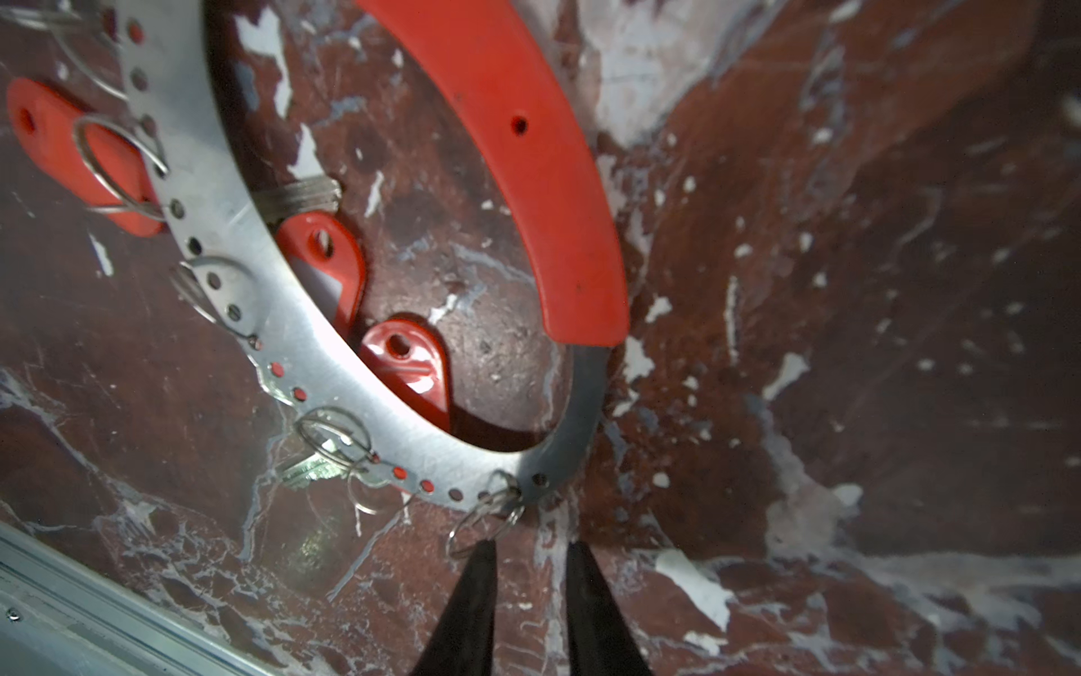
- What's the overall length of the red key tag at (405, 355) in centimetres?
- 2.5 cm
